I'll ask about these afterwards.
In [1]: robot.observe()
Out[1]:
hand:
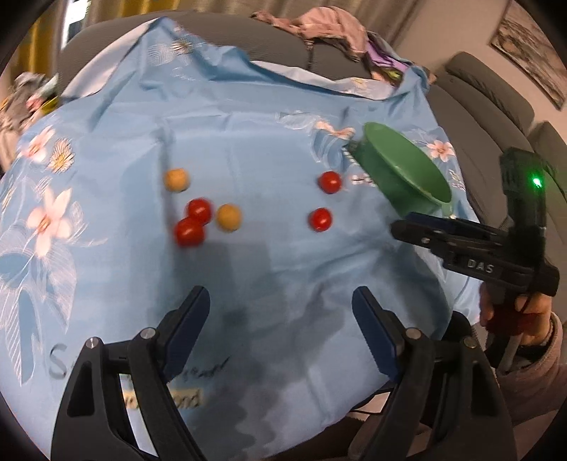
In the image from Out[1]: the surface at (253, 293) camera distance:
17.9 cm
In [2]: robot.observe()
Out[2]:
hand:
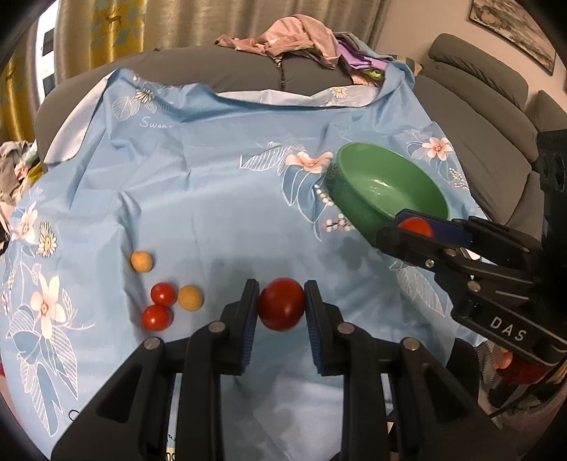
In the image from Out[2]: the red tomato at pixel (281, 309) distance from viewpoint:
10.3 cm
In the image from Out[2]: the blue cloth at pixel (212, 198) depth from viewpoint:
30.7 cm
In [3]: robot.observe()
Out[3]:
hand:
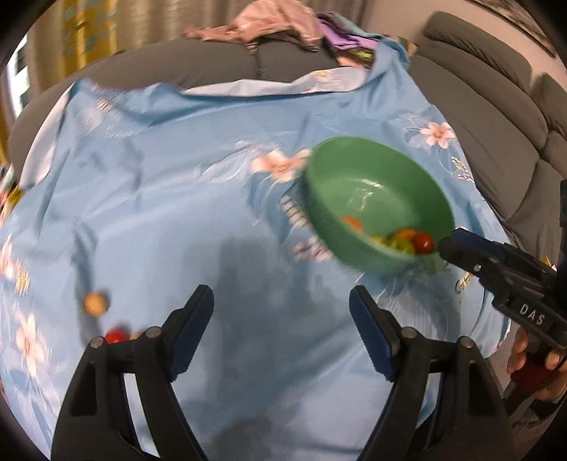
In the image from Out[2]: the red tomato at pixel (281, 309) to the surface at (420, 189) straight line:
37.4 cm
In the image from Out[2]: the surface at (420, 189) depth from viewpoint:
34.8 cm
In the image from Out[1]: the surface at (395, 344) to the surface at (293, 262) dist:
15.5 cm
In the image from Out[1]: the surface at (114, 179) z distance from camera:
19.1 cm
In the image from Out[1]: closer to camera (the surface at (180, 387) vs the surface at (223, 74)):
the surface at (180, 387)
